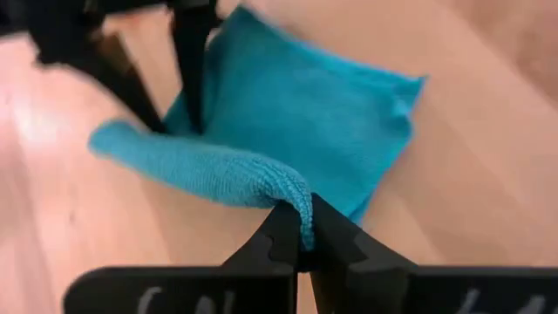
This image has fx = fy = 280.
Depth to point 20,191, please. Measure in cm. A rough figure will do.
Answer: approximately 24 cm
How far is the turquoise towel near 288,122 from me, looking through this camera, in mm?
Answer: approximately 185 mm
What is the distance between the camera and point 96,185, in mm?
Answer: approximately 216 mm
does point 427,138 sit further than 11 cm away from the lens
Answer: yes
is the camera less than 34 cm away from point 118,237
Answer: yes
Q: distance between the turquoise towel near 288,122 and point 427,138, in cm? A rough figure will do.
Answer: approximately 8 cm
